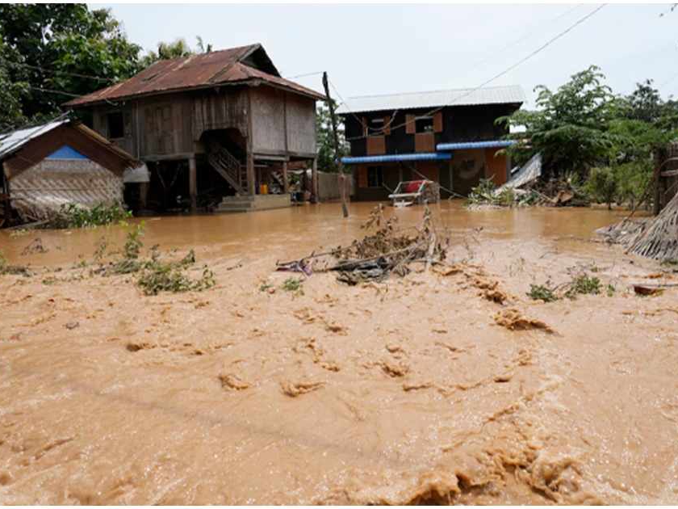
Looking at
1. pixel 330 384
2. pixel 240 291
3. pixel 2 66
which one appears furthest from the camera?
pixel 2 66

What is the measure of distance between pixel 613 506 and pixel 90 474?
6.95 feet

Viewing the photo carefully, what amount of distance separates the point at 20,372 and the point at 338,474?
2.37 metres

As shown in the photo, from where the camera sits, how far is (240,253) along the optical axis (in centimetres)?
897

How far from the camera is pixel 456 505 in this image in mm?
2081

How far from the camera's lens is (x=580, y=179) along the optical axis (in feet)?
67.3

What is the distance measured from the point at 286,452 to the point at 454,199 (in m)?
25.8

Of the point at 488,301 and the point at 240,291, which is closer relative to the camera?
the point at 488,301

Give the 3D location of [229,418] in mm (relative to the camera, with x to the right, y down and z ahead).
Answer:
(-564, 850, 2865)

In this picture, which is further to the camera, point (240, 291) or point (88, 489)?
point (240, 291)

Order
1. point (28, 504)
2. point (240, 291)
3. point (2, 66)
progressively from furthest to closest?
point (2, 66), point (240, 291), point (28, 504)

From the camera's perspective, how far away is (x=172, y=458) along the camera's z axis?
2.49 m

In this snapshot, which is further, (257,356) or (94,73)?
(94,73)

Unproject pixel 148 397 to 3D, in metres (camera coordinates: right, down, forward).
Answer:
(-1.07, 0.81, 3.15)

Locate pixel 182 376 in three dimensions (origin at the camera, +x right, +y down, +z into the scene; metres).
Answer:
(-0.97, 0.76, 3.43)

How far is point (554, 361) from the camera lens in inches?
132

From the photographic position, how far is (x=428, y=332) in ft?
13.3

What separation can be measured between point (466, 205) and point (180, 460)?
1822 cm

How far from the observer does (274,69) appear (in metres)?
24.5

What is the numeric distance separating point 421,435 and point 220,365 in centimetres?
155

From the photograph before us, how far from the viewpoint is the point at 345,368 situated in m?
3.48

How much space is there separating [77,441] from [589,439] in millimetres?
2393

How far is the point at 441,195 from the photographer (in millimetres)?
30259
